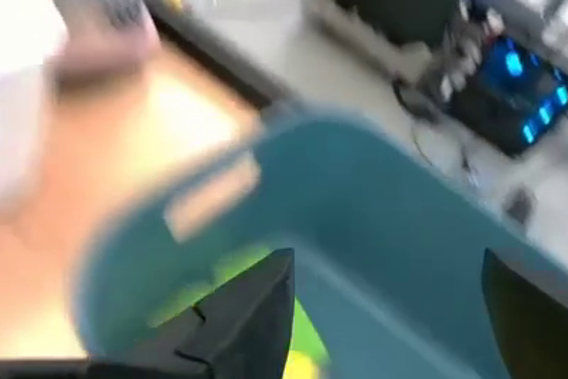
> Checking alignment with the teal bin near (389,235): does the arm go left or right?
right
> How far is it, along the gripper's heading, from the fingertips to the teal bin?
~96 mm
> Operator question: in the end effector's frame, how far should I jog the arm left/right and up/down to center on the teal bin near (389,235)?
right: 10 mm; down: 39 mm
